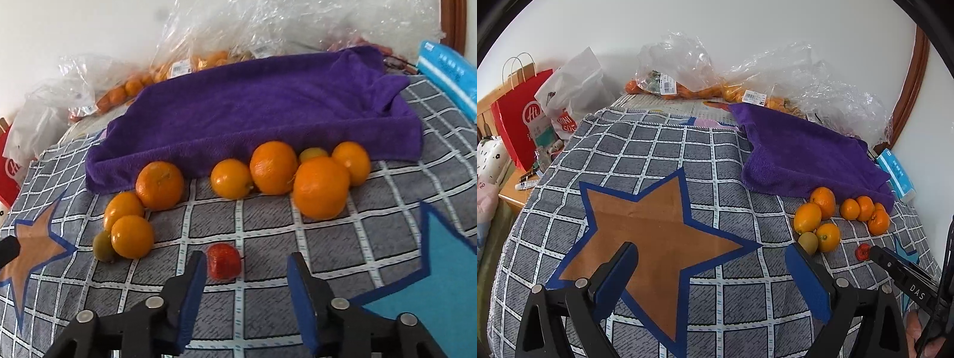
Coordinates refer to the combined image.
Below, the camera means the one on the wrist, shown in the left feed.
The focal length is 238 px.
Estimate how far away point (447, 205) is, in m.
0.15
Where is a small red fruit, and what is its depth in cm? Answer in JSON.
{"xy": [224, 261], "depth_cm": 14.4}
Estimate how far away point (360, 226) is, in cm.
16.0
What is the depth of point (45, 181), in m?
0.30
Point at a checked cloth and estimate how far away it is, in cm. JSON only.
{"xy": [269, 220], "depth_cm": 18.0}
